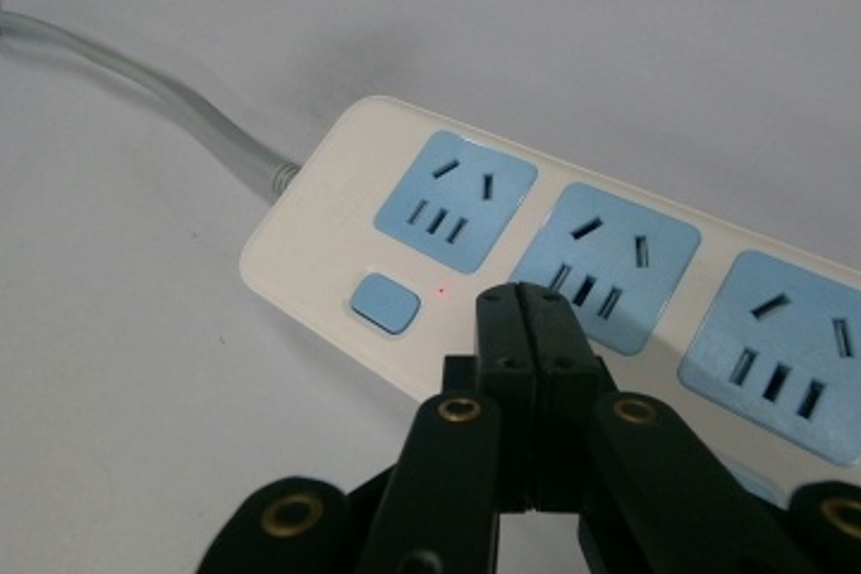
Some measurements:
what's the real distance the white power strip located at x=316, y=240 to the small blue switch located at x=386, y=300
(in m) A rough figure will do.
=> 0.03 m
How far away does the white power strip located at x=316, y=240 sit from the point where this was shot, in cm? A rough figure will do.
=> 14 cm
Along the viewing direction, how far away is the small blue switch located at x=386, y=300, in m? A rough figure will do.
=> 0.13 m
